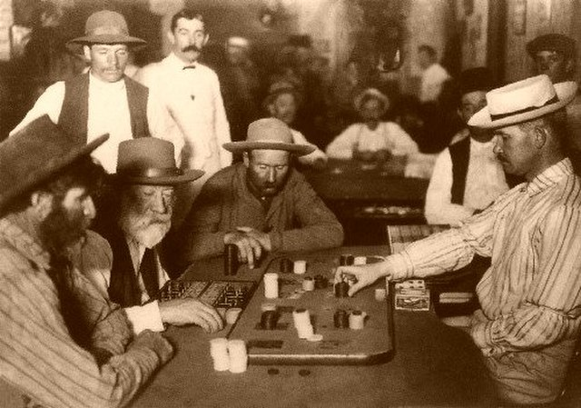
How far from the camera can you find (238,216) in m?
3.45

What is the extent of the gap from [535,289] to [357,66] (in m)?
3.32

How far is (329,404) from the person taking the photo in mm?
1658

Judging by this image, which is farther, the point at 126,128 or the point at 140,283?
the point at 126,128

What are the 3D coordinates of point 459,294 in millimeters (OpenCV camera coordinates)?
(657, 352, 2836)

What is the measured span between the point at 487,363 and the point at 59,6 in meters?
3.30

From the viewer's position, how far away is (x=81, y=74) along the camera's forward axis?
12.5 feet

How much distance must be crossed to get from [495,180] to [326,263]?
1.58 metres

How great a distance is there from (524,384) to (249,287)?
0.94m

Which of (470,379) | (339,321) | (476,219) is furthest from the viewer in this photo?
(476,219)

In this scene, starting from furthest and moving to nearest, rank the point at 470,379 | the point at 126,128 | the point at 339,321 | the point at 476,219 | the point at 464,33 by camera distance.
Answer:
the point at 464,33 > the point at 126,128 > the point at 476,219 > the point at 339,321 > the point at 470,379

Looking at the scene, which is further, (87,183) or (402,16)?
(402,16)

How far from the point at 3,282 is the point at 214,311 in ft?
2.36

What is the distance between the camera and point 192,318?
211 cm

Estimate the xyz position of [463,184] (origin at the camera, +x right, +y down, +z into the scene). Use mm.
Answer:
(967, -112, 4086)

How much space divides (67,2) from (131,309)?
9.02ft

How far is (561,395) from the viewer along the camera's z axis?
6.95 ft

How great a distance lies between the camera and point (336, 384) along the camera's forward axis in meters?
1.76

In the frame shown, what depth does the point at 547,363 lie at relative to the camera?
7.03 feet

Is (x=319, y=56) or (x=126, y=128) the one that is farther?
(x=319, y=56)

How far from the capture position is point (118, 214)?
2719 mm

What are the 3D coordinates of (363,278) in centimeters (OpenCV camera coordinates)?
(25, 25, 247)

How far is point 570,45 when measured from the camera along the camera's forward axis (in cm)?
390
